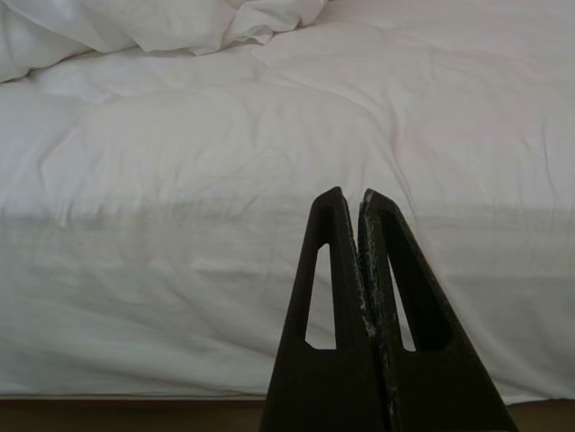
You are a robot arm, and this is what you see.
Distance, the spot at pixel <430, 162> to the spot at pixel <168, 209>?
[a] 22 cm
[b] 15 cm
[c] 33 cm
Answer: a
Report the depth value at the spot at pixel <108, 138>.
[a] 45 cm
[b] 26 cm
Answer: a
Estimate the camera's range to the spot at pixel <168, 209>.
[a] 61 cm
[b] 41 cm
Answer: b
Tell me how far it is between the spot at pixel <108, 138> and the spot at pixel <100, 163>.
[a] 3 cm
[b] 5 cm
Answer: a
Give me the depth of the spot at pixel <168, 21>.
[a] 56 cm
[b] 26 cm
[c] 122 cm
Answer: a
